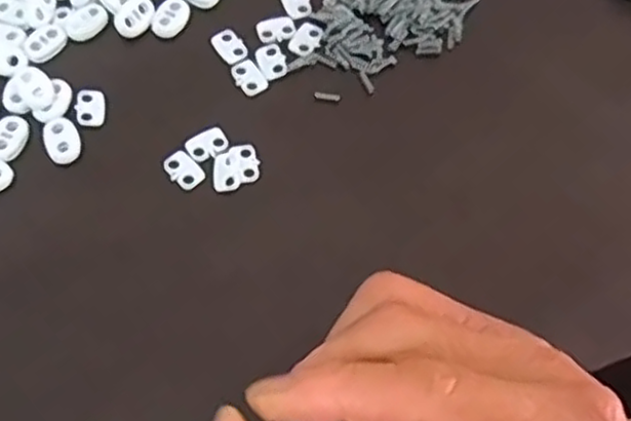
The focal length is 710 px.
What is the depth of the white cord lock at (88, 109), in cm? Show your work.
Edges: (90, 89), (90, 128)
True size ≈ 1.8 cm
Size in the image = 128 − 89 = 39 px
Depth = focal length × true size ÷ size in the image = 710 × 1.8 ÷ 39 = 32.8 cm
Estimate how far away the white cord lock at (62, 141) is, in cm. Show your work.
Edges: (62, 117), (62, 166)
True size ≈ 2.2 cm
Size in the image = 166 − 117 = 49 px
Depth = focal length × true size ÷ size in the image = 710 × 2.2 ÷ 49 = 31.9 cm
